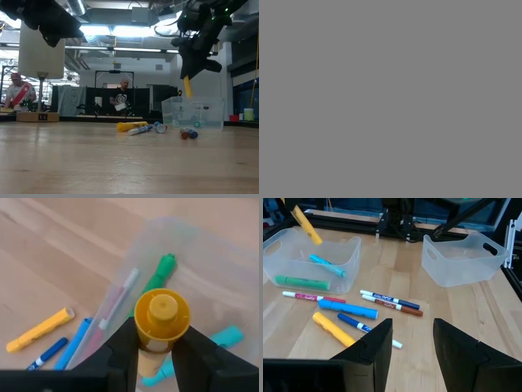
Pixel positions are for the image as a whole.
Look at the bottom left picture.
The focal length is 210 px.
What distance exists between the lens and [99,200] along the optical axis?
0.304m

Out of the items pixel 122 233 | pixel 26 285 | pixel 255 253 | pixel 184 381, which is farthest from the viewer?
pixel 26 285

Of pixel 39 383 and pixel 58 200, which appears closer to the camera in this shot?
pixel 39 383

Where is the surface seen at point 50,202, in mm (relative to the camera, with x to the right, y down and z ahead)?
(-124, -146, 332)

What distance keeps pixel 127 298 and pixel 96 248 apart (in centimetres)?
8.5

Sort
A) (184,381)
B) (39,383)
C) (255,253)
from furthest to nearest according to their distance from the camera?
(255,253), (184,381), (39,383)

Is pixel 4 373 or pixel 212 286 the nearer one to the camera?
pixel 4 373

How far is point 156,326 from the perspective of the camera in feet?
0.255

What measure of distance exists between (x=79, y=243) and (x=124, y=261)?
0.249 feet

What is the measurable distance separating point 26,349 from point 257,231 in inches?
13.74

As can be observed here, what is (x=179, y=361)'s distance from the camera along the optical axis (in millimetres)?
92

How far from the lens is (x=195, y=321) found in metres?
0.247

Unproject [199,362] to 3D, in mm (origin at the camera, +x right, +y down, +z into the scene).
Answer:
(23, 23, 70)

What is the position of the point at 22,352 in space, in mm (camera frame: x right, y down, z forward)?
(-161, 87, 321)

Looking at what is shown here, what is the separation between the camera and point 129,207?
28.8 cm

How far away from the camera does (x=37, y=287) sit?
1.062ft

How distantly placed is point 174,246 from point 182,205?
5.4cm

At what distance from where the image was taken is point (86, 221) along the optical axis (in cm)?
30.8

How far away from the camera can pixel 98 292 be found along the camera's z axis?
0.953 feet

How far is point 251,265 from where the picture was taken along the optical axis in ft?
0.769

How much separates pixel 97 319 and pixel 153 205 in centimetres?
16.8

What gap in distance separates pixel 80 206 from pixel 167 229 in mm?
139

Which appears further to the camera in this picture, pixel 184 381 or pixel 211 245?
pixel 211 245
